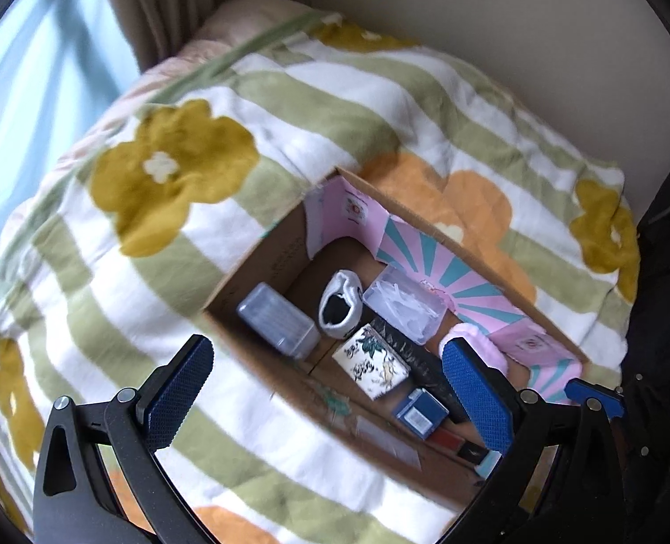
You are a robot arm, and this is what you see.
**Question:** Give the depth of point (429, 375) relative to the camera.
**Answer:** 246 mm

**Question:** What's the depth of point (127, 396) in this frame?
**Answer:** 61 mm

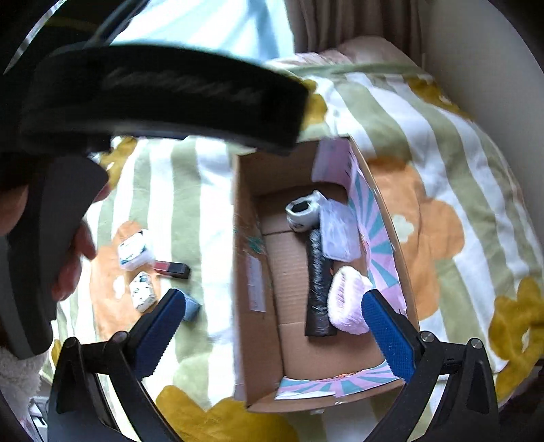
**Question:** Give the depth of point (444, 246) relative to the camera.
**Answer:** 264 mm

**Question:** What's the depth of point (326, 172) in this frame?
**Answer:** 329 mm

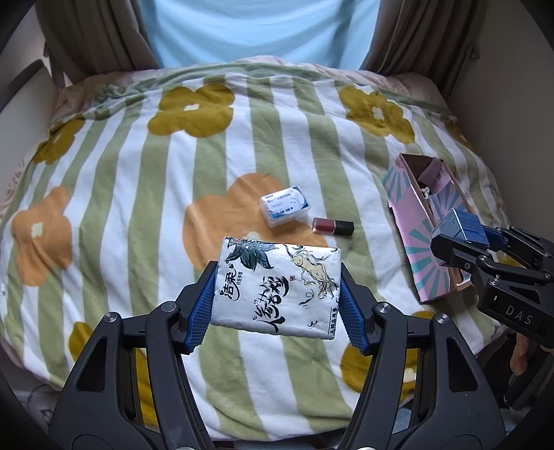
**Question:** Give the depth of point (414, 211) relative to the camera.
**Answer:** 368 mm

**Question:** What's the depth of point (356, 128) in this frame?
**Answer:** 510 mm

